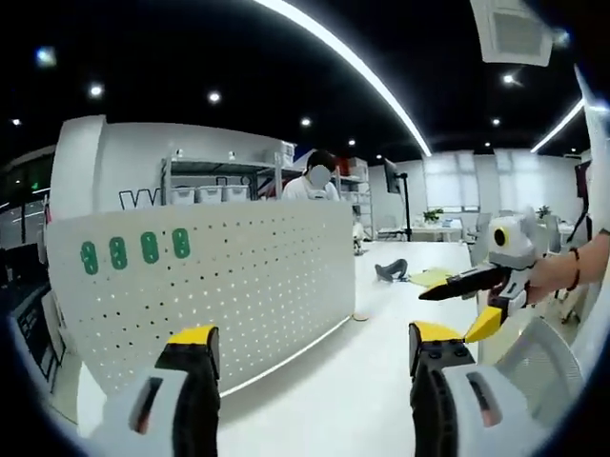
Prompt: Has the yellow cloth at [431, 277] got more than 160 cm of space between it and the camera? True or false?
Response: False.

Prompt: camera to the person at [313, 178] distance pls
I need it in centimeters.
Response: I'd estimate 163.7 cm.

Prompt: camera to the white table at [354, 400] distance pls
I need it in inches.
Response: 10.7 in.

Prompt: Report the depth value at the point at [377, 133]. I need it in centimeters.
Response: Its depth is about 410.4 cm.

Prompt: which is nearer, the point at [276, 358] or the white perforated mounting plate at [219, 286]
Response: The white perforated mounting plate at [219, 286], by the look of it.

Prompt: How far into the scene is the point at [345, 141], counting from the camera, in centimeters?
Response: Maybe 446.1 cm.

